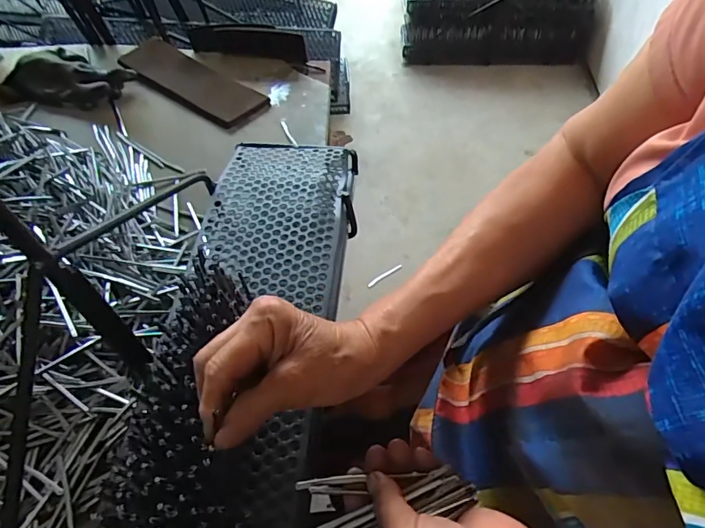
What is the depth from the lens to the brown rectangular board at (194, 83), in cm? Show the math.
Opposite edges: (132, 49), (252, 114)
Actual size across the view ~ 21.4 cm
Apparent size = sqrt((252 - 132)**2 + (114 - 49)**2) = 136 px
Focal length ~ 480 px
Depth = focal length * actual size / apparent size = 480 * 21.4 / 136 = 75.5 cm
